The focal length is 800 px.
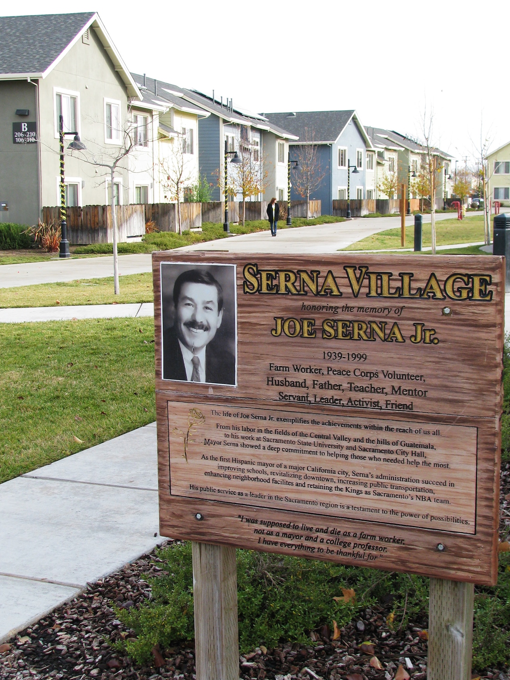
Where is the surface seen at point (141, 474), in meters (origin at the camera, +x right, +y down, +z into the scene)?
(-0.76, 0.90, 5.32)

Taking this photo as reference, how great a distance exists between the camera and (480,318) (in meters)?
2.25

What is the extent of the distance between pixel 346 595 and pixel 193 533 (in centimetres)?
97

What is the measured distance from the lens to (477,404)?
2.27 meters

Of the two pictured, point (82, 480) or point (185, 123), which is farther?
point (185, 123)

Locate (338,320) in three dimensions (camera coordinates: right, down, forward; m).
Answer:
(0.26, -0.06, 2.44)

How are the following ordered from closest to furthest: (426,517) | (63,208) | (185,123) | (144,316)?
(426,517) < (144,316) < (63,208) < (185,123)

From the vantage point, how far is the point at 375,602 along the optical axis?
3.32 metres

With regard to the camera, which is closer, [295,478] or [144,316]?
[295,478]

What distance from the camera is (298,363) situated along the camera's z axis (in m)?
2.51

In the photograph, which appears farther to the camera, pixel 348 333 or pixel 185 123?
pixel 185 123

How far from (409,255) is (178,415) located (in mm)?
932

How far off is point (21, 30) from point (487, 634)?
114ft

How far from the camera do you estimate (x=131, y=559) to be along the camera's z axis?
397 centimetres

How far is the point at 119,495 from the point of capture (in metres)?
4.92

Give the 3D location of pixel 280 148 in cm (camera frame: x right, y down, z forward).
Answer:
(198, -1491, 6250)

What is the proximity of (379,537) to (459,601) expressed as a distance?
0.99 feet

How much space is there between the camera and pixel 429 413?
2.32 m

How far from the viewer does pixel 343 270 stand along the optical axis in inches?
95.5

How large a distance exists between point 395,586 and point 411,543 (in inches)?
50.2

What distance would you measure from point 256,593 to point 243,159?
51.9 metres

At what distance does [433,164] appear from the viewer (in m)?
47.8

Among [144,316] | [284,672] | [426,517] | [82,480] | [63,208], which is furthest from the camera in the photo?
[63,208]
